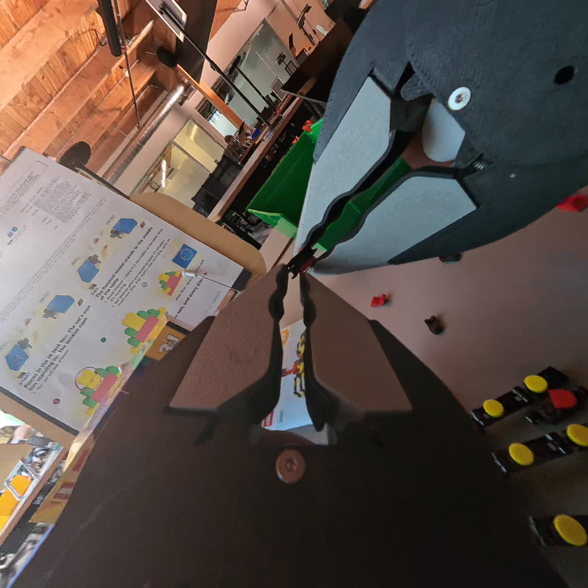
Input: The green bin near <286, 190> is how far from the camera? (Unit: metres)
Output: 0.550
Input: depth of the table near <477, 302>
(Unit: metres)
Output: 0.175
Input: Depth estimate for the spot at <43, 454>, please. (Unit: metres)
Output: 1.636
Input: I want to know how far the tiny black-and-red clip assembly near <302, 262> is from the camera. (Unit: metres)
Output: 0.152
